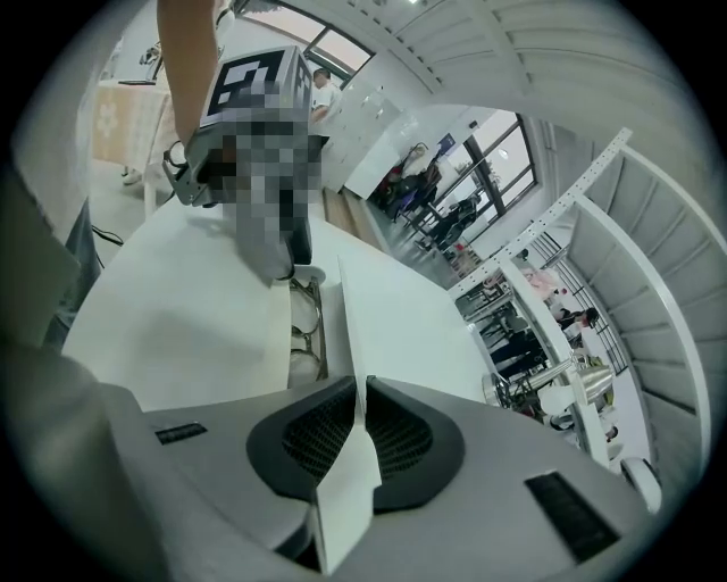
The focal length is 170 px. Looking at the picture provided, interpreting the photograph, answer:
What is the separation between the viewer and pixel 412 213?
3811 millimetres

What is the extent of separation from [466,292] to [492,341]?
297.5cm

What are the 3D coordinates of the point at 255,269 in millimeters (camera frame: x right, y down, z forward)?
(-120, -23, 170)

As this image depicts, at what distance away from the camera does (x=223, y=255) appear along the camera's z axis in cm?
15.2

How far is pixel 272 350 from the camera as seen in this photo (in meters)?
0.133

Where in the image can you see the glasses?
(304, 330)

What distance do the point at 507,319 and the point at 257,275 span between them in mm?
3450

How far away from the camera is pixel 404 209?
3.383 m

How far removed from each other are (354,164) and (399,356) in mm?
3153

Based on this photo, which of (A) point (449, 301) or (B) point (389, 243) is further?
(B) point (389, 243)

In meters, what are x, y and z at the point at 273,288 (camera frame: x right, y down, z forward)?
(-0.096, -0.002, 0.171)

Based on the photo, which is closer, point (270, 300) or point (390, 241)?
point (270, 300)

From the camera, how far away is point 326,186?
2722mm

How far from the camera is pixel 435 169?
2.748 metres

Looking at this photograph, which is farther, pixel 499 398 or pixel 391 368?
pixel 499 398

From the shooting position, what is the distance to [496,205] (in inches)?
157.87

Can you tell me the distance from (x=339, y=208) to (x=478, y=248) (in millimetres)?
4499

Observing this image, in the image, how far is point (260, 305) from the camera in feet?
0.498
